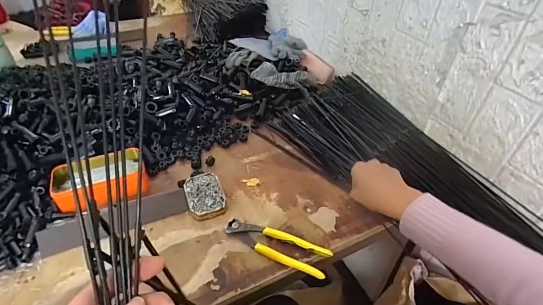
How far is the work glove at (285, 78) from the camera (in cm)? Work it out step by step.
Edges: (253, 70), (314, 85)
Physical size across the view ≈ 15.5 cm
Size in the image = √((314 - 253)² + (85 - 70)²) = 63 px
Focal length ≈ 310 px
Depth = focal length · physical size / size in the image = 310 · 15.5 / 63 = 76.3 cm
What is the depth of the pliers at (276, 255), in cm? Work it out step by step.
Edges: (226, 231), (323, 272)
Physical size across the view ≈ 16.1 cm
Size in the image = √((323 - 226)² + (272 - 231)²) = 105 px
Depth = focal length · physical size / size in the image = 310 · 16.1 / 105 = 47.5 cm
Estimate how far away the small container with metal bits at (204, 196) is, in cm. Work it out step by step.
Edges: (197, 175), (211, 217)
Physical size across the view ≈ 7.8 cm
Size in the image = √((211 - 197)² + (217 - 175)²) = 44 px
Depth = focal length · physical size / size in the image = 310 · 7.8 / 44 = 55.0 cm
